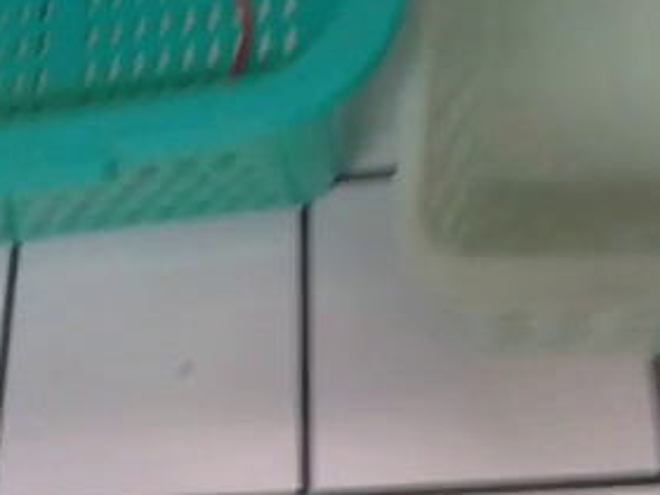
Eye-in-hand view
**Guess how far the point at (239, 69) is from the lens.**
32 centimeters

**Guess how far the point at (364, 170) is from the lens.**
30 centimeters

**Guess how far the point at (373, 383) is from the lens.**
27 centimeters

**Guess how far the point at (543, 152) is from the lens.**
28 centimeters

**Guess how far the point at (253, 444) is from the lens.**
27 centimeters

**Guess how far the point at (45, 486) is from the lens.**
28 centimeters

